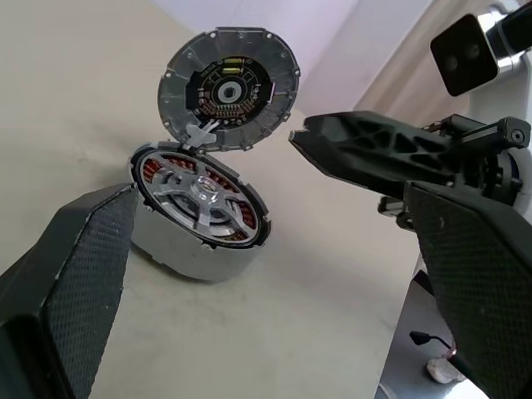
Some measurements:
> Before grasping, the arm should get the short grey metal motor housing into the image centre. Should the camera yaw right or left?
Left.
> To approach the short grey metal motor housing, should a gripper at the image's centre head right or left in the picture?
Left.
